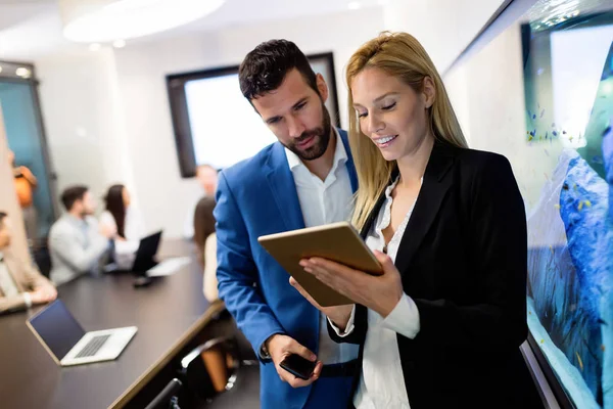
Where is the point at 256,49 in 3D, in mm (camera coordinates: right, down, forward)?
(-143, -447, 1463)

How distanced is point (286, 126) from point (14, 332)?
2399 mm

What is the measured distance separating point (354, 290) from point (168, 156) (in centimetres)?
568

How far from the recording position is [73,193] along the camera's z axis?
15.1 ft

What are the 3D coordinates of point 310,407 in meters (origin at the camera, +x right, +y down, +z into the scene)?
(0.01, 0.58, 1.44)

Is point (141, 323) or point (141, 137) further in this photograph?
point (141, 137)

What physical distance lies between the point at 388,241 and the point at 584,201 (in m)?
0.39

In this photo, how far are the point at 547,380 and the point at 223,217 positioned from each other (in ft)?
3.12

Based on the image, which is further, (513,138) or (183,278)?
(183,278)

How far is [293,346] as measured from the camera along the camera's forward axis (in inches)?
51.4

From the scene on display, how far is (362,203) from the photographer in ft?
4.06

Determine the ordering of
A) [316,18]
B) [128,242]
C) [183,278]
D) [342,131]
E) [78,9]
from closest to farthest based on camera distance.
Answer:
[342,131], [78,9], [183,278], [128,242], [316,18]

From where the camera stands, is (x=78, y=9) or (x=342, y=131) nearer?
(x=342, y=131)

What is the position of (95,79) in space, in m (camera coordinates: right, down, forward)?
(-2.96, -1.76, 7.10)

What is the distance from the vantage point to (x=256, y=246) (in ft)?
4.79

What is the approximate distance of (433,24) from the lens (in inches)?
106

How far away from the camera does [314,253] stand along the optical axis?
903 mm

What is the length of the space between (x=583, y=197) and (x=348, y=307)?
539 mm

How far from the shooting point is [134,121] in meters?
6.18

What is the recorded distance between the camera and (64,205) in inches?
183

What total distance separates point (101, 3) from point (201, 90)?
3.71m

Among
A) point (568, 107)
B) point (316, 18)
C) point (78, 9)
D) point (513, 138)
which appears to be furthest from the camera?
point (316, 18)

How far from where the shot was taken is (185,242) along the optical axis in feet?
16.2
